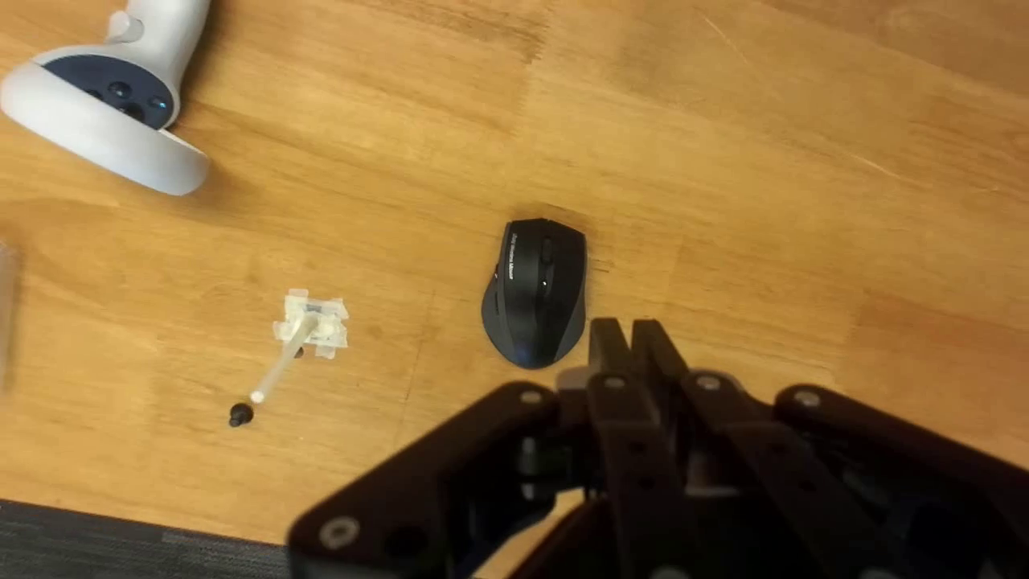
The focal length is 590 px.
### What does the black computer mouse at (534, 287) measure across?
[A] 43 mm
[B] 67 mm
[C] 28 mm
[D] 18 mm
[B] 67 mm

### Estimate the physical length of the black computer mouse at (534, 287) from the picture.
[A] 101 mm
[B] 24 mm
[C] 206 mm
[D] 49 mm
[A] 101 mm

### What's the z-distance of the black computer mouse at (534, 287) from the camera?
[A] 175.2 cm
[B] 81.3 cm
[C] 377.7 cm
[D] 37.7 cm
[D] 37.7 cm

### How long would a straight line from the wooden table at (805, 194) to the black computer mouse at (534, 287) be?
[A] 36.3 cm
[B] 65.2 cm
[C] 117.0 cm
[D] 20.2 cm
[D] 20.2 cm

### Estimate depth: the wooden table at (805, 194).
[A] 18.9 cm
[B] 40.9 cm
[B] 40.9 cm

